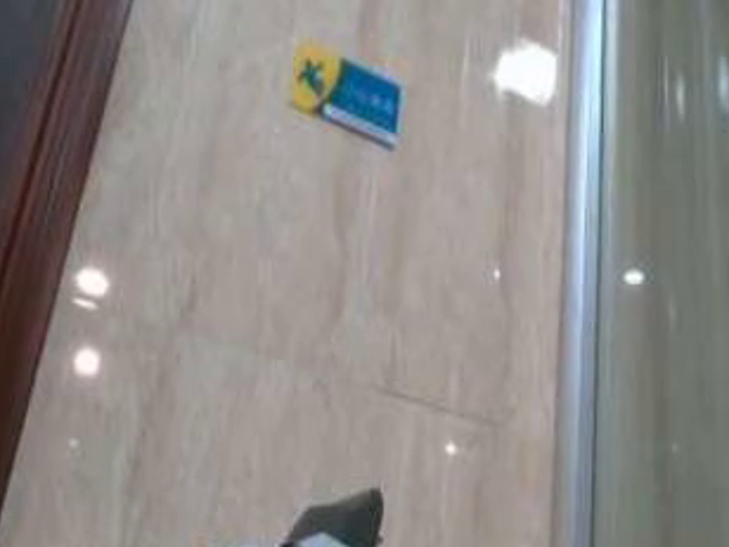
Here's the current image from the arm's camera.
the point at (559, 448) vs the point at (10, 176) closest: the point at (10, 176)
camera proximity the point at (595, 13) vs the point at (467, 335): the point at (467, 335)
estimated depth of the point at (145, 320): 738 mm
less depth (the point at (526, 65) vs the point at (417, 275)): the point at (417, 275)
